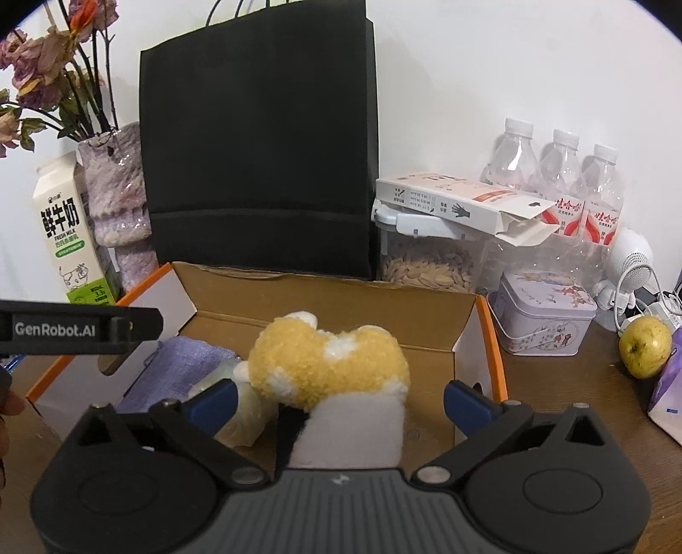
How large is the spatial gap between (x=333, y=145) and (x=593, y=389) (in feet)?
1.106

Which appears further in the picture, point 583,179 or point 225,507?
point 583,179

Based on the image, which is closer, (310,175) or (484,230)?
(484,230)

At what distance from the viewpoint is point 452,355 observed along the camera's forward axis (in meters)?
0.289

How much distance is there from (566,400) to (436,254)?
0.191 metres

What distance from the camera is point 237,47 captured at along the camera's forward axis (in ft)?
0.637

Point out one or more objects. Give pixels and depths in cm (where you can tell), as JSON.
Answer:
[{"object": "box", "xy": [478, 341], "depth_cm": 22.8}, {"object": "dried flowers", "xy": [43, 73]}]

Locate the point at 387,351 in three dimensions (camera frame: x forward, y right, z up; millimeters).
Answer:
(178, 26, -25)

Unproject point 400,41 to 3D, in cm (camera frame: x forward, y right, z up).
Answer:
(25.3, 6.4, 29.2)

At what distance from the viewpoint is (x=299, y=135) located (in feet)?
0.757

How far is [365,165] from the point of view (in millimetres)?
232

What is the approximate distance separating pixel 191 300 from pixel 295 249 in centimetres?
14.8

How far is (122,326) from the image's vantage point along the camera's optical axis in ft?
0.381

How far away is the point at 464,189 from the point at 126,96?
0.491 m

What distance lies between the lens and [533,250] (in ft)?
1.005

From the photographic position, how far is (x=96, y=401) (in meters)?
0.208

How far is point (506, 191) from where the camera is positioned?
0.254 m

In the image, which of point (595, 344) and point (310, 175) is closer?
point (310, 175)
